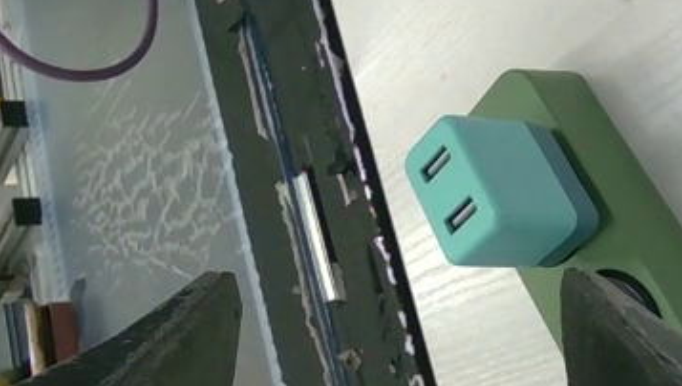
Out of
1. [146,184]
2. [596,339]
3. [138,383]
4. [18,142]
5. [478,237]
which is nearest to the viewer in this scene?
[138,383]

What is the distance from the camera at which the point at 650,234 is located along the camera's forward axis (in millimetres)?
244

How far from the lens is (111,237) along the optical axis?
0.68 metres

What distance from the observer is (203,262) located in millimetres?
536

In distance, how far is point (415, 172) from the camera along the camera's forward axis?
0.24 meters

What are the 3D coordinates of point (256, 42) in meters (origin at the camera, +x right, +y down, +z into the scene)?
(-0.046, -0.084, 0.469)

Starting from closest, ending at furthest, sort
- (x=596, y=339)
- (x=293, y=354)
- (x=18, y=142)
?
(x=596, y=339), (x=293, y=354), (x=18, y=142)

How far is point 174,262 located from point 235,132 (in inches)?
4.99

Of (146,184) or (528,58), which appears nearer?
(528,58)

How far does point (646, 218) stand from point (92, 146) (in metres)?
0.55

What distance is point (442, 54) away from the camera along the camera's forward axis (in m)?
0.35

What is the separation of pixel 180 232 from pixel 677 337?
483mm

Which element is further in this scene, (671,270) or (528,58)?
(528,58)

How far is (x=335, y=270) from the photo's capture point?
1.364ft

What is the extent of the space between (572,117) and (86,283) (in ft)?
1.82

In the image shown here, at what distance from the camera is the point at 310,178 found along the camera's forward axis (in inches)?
17.01

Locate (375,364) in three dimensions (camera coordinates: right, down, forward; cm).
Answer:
(1.7, 8.0, 38.9)

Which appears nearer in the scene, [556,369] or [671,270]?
[671,270]

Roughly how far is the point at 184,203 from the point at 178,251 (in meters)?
0.04

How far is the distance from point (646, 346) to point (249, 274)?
0.40 m

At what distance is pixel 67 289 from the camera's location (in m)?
0.77

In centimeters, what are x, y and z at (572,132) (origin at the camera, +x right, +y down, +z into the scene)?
(7.4, -1.9, 25.9)

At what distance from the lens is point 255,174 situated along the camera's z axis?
0.48 metres
